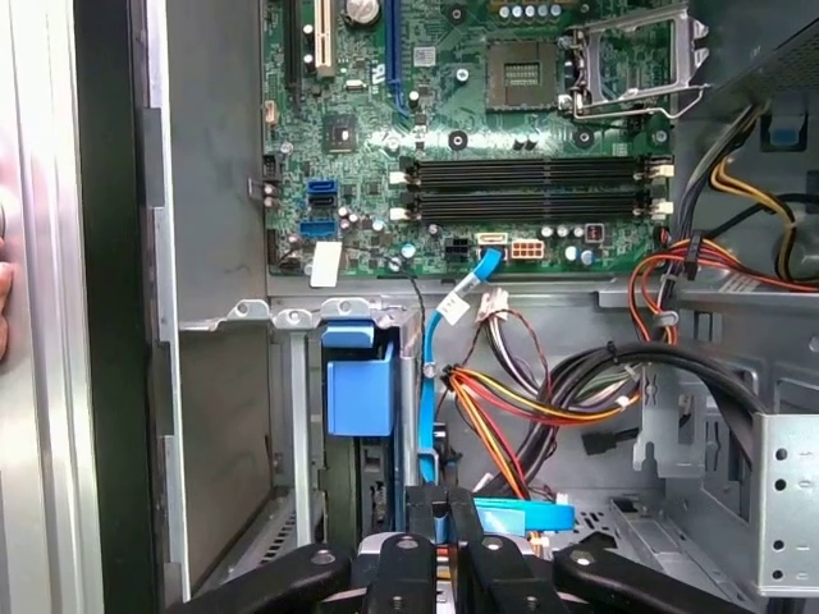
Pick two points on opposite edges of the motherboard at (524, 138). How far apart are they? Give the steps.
Actual size ≈ 24.7 cm
Endpoints: (264, 138), (671, 138)
Size in pixels = 671 − 264 = 407 px
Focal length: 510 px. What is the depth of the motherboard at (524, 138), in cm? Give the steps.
Depth = focal length × actual size ÷ size in pixels = 510 × 24.7 ÷ 407 = 31.0 cm
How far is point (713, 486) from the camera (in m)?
0.261
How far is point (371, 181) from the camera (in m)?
0.312
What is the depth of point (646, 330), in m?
0.296
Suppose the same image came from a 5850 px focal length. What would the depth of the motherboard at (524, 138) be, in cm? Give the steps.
Depth = focal length × actual size ÷ size in pixels = 5850 × 24.7 ÷ 407 = 355.0 cm
